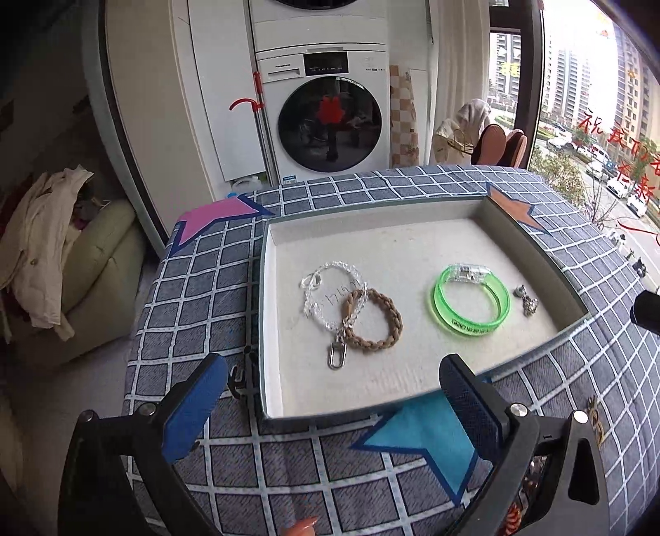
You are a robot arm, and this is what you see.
the point at (411, 130) distance from lens: 1172 mm
the point at (211, 247) distance from the point at (411, 130): 1307 mm
which nearer the point at (372, 100) vs the point at (345, 304): the point at (345, 304)
the point at (211, 247) range from camera: 314 mm
viewer distance to the point at (241, 222): 348 mm
Euclidean distance the point at (241, 222) to the point at (491, 290): 332 mm
the point at (491, 290) depth (from camera): 217 mm
